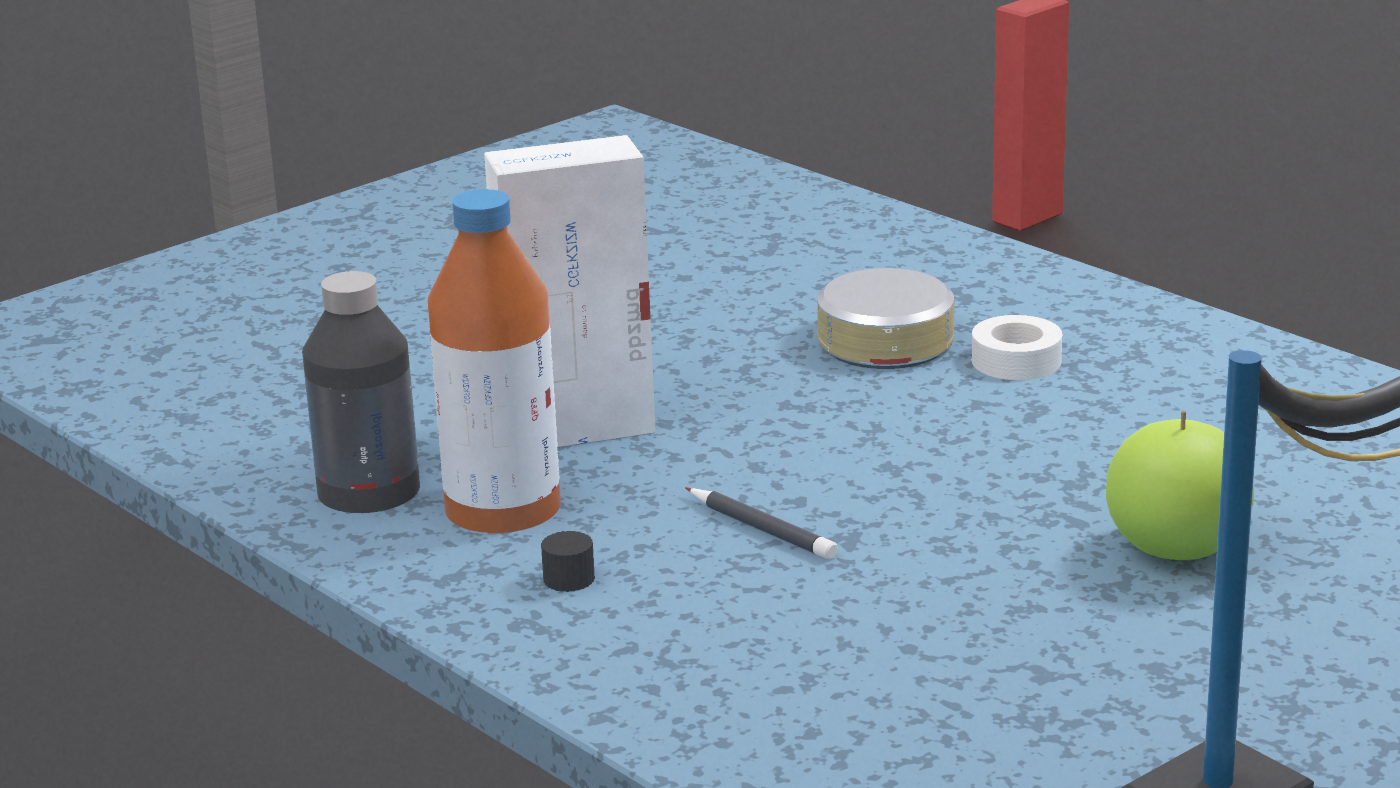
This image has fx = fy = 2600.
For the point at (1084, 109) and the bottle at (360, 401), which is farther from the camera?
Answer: the point at (1084, 109)
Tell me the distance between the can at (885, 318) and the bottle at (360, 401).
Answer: around 34 centimetres
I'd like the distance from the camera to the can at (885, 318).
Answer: around 158 centimetres
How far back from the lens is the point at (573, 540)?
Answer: around 137 centimetres
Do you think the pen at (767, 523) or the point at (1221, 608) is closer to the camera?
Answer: the point at (1221, 608)
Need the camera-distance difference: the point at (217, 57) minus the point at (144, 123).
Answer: around -123 centimetres
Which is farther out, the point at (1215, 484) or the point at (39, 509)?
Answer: the point at (39, 509)
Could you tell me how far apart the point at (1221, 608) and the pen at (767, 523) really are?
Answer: around 35 centimetres
